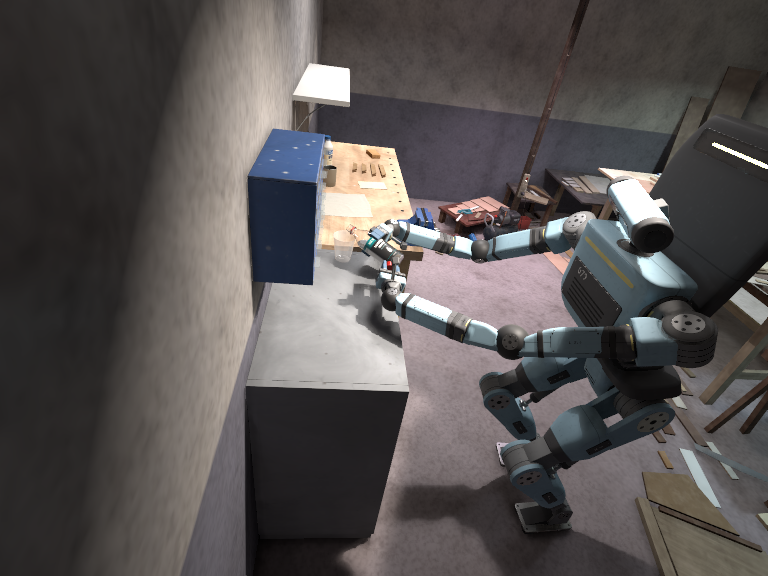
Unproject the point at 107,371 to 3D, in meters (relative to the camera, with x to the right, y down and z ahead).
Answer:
(-0.266, 0.080, 0.400)

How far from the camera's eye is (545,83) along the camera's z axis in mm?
4016

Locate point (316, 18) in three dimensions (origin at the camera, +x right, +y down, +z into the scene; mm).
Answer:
(-463, -1851, 2848)

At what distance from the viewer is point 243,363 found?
1079 millimetres

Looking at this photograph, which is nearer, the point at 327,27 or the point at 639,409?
the point at 639,409

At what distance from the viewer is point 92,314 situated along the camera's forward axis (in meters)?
0.37

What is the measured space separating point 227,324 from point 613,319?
103.2cm

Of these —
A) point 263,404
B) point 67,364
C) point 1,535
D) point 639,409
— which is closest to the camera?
point 1,535

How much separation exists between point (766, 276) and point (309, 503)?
8.340ft

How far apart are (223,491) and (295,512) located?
0.68 meters

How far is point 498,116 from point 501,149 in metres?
0.34

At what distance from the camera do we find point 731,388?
2734 mm

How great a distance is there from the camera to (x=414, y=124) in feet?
13.64

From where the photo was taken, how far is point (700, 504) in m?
1.99

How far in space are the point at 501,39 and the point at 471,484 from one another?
372.8cm

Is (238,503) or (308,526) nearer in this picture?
(238,503)

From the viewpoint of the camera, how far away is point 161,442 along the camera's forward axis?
550mm

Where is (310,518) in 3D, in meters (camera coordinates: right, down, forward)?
(-0.276, 0.865, 1.557)

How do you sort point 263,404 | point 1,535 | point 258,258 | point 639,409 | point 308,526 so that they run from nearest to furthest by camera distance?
point 1,535 → point 258,258 → point 263,404 → point 639,409 → point 308,526

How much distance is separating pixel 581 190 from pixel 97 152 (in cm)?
431.9

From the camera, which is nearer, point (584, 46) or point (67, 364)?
point (67, 364)

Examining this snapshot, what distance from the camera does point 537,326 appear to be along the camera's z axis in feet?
9.85

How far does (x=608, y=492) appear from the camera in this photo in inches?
78.71
